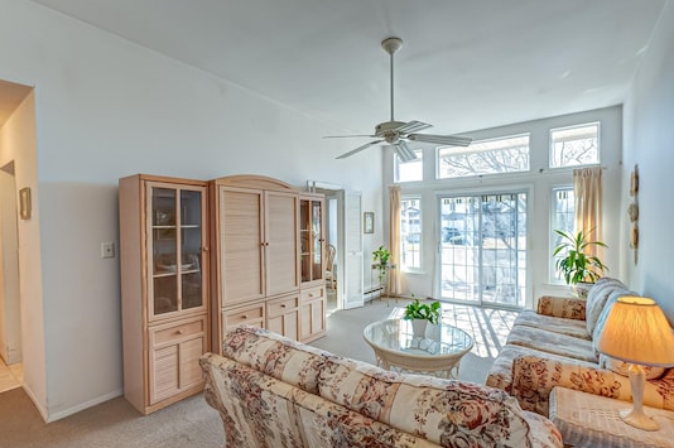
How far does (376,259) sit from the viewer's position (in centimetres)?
641

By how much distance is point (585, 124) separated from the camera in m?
5.17

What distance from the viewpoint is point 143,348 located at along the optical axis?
2507 millimetres

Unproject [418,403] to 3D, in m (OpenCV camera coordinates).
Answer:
(0.24, 0.55, 1.09)

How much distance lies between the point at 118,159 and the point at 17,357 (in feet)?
8.16

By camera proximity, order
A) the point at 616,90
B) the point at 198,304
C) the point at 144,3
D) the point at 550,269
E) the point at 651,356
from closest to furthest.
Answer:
the point at 651,356, the point at 144,3, the point at 198,304, the point at 616,90, the point at 550,269

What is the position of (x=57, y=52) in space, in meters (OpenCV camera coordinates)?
(-2.09, -1.28, 2.38)

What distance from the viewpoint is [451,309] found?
5680 millimetres

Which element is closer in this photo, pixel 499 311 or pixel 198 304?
pixel 198 304

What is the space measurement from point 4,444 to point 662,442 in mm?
3637

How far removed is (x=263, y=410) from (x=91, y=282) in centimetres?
210

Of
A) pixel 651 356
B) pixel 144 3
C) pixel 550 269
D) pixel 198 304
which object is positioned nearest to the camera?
pixel 651 356

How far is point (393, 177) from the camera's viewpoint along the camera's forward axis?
674 cm

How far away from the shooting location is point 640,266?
3608 mm

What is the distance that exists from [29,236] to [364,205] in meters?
4.71

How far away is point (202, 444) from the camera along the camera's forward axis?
222 cm

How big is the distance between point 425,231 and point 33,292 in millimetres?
5599

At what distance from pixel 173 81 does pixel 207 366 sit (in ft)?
9.01

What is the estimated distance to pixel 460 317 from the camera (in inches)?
207

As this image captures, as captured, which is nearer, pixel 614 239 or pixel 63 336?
pixel 63 336

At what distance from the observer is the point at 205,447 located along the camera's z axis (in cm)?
219

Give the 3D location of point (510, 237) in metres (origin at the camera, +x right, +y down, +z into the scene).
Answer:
(2.77, 0.21, 5.80)
